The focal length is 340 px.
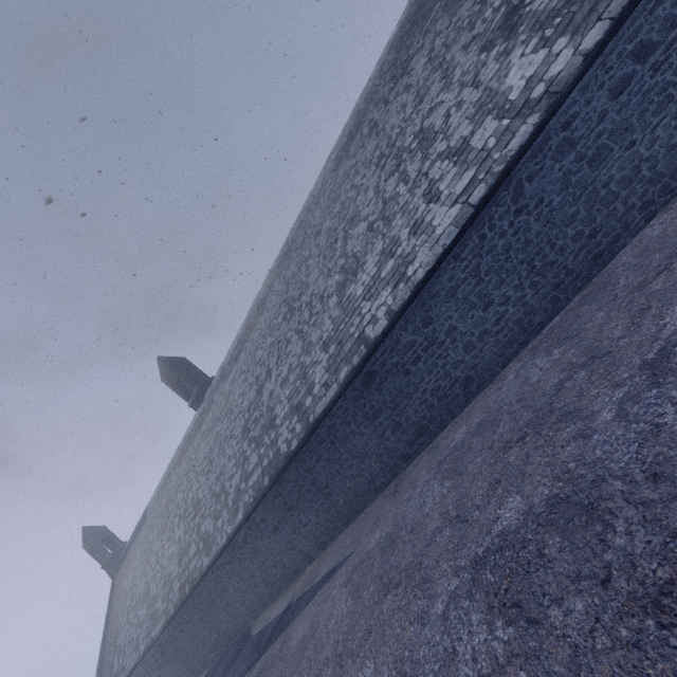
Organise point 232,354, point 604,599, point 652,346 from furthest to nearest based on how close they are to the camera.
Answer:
point 232,354, point 652,346, point 604,599

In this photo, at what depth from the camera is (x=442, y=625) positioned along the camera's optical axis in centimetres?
429

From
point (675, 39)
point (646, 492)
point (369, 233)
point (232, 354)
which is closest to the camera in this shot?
point (646, 492)

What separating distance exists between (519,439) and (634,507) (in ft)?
7.94

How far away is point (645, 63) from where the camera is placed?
5996 mm

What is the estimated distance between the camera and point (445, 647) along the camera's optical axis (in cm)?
400

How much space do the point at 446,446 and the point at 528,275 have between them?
14.2ft

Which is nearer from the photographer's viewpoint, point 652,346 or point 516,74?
point 652,346

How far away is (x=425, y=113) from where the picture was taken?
31.2ft

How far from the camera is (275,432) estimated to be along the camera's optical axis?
1188cm

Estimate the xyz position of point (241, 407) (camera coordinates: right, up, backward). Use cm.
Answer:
(-437, -313, -1529)

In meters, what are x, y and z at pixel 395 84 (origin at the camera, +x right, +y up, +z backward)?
(1.89, 8.49, -11.30)

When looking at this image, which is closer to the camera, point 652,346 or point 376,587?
point 652,346

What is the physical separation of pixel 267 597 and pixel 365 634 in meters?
9.58

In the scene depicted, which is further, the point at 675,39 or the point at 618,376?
the point at 675,39

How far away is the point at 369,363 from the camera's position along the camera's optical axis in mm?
9219

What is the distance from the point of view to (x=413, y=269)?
8.34 meters

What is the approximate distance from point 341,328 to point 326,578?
709cm

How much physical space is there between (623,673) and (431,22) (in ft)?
47.9

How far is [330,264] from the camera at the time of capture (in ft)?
38.4

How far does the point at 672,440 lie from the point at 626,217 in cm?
539

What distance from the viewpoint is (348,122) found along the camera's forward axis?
536 inches

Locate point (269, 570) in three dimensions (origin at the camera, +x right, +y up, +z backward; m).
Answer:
(-2.61, -8.76, -12.77)
